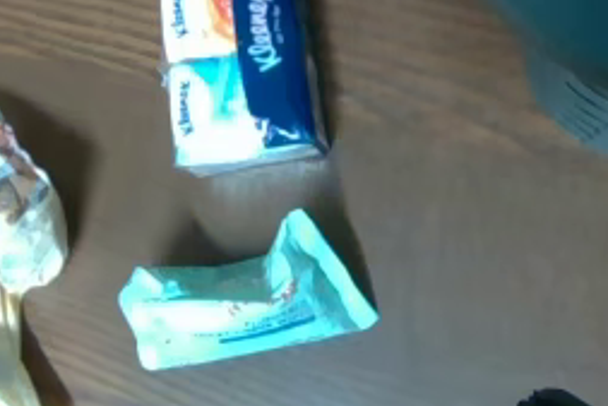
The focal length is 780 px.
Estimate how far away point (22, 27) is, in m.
0.501
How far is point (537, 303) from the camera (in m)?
0.389
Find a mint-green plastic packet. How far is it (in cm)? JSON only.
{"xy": [267, 303], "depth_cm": 37.6}
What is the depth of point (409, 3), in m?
0.433
